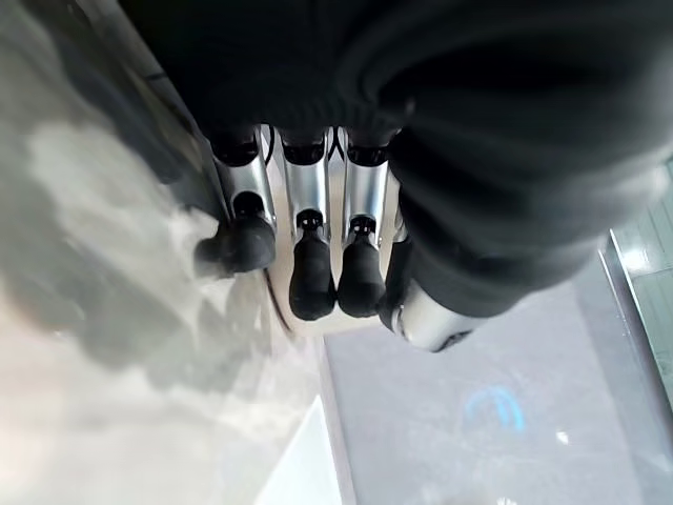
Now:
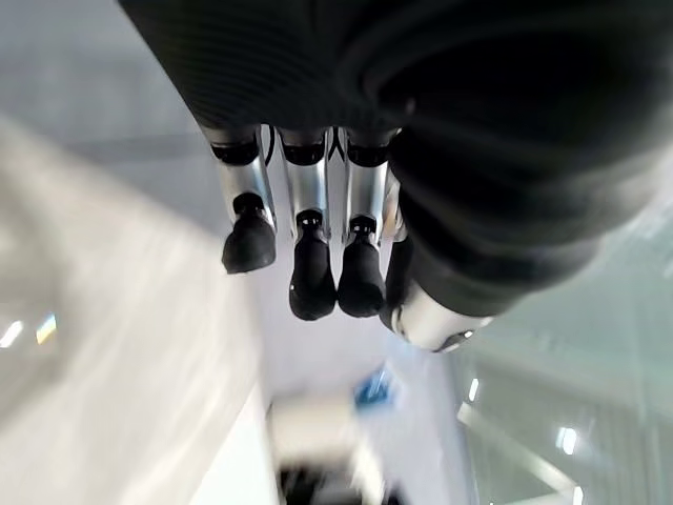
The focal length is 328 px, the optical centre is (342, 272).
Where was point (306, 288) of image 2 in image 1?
on the gripper
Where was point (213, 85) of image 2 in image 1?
on the gripper
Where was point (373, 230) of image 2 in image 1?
on the gripper
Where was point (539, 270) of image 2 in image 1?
on the gripper
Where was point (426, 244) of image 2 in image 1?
on the gripper
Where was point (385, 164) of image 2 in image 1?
on the gripper
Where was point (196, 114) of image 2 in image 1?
on the gripper
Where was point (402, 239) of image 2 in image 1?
on the gripper
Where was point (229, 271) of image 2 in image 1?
moved
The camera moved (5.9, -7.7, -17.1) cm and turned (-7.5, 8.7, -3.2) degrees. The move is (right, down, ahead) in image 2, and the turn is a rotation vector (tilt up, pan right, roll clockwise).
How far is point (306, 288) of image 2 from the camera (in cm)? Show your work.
In image 1: it moves with the camera, so can't triangulate
Depth ≈ 12.8 cm
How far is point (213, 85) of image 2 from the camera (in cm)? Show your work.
In image 1: it moves with the camera, so can't triangulate
Depth ≈ 7.4 cm
